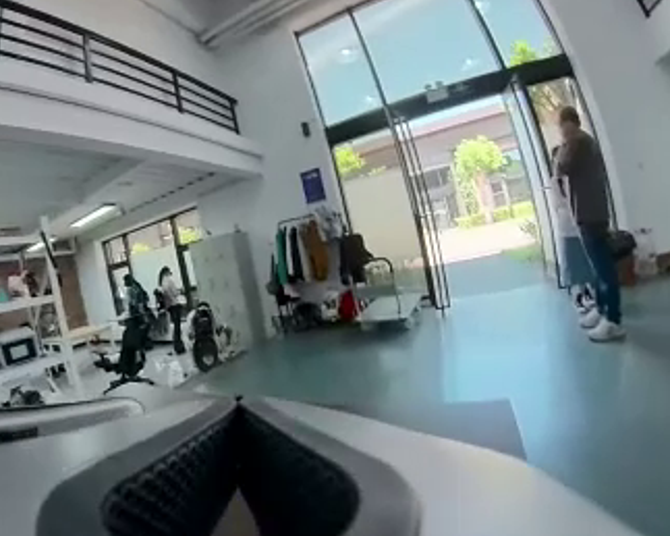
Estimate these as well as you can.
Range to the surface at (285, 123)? 4.17 m
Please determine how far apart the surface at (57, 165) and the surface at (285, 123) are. 3.04 m
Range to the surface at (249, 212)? 4.46 m
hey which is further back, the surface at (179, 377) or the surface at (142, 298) the surface at (142, 298)
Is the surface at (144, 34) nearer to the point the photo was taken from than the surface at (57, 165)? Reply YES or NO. NO
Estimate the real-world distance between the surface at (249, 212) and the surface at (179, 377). 2.52 m
